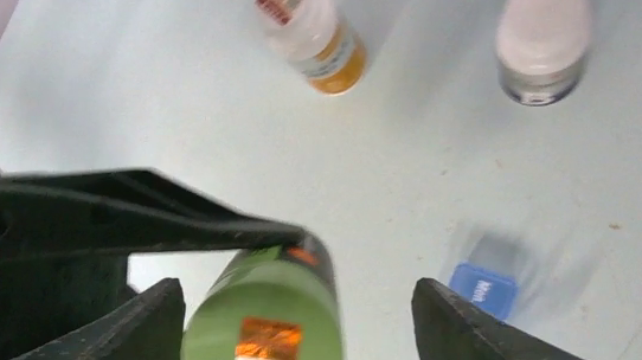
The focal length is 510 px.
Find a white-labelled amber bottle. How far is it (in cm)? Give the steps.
Location: (312, 37)
Endpoints: (286, 59), (335, 7)
Apparent size = √((335 − 286)² + (59 − 7)²) = 71 px
Physical size ≈ 4.5 cm
Depth = focal length × physical size / apparent size = 510 × 4.5 / 71 = 32.3 cm
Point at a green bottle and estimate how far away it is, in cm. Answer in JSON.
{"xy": [263, 354], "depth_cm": 15.0}
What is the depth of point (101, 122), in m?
0.503
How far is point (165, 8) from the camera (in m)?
0.484
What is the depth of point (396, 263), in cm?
37.0
